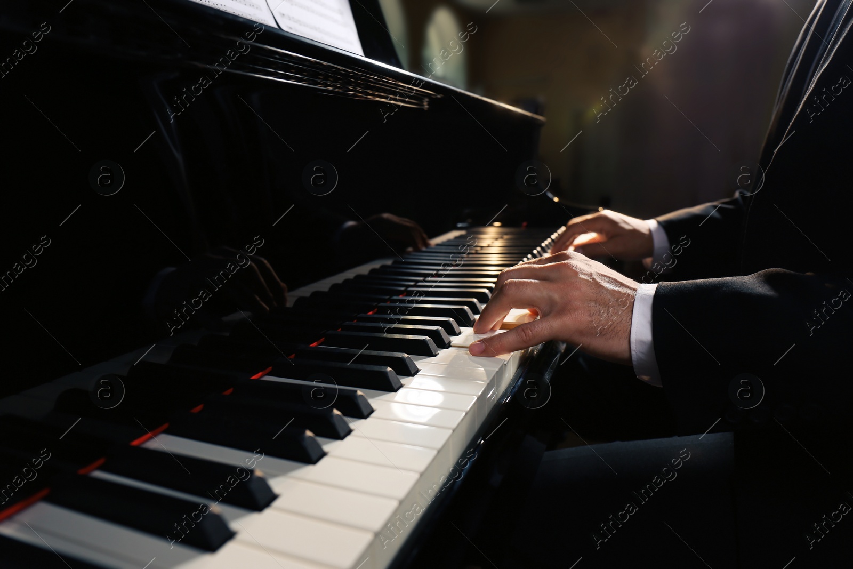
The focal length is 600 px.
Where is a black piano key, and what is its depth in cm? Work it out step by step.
Position in the image: (143, 510)
Opposite edges: (52, 485), (233, 536)
Span in the image = √((233 − 52)² + (536 − 485)²) = 188 px
Physical span ≈ 8.3 cm
Depth = focal length × physical span / span in the image = 600 × 8.3 / 188 = 26.5 cm
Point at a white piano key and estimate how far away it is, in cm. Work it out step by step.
Position in the image: (222, 455)
Opposite edges: (147, 441), (305, 466)
Span in the image = √((305 − 147)² + (466 − 441)²) = 160 px
Physical span ≈ 8.2 cm
Depth = focal length × physical span / span in the image = 600 × 8.2 / 160 = 30.8 cm
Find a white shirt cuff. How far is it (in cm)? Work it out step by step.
Position in the image: (644, 336)
Opposite edges: (642, 284), (646, 382)
Span in the image = √((646 − 642)² + (382 − 284)²) = 98 px
Physical span ≈ 7.4 cm
Depth = focal length × physical span / span in the image = 600 × 7.4 / 98 = 45.3 cm
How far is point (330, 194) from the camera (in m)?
0.581
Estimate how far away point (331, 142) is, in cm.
57.9
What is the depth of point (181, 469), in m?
0.290
